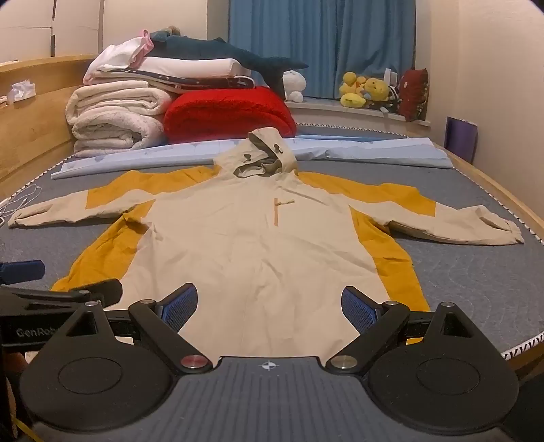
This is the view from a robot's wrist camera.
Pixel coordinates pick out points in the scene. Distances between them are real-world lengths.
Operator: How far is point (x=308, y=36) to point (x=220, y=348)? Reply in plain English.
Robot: The distance is about 2.324 meters.
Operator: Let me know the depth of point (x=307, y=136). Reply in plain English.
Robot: I'd say 1.145 meters.
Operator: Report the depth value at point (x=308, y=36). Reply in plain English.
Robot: Point (x=308, y=36) sits about 1.695 meters away.
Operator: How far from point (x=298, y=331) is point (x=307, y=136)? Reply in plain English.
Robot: About 1.037 meters apart.
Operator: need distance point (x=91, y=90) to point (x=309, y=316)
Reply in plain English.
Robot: Estimated: 1.390 meters.
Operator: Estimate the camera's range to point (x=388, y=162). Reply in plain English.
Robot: 0.922 meters or so.
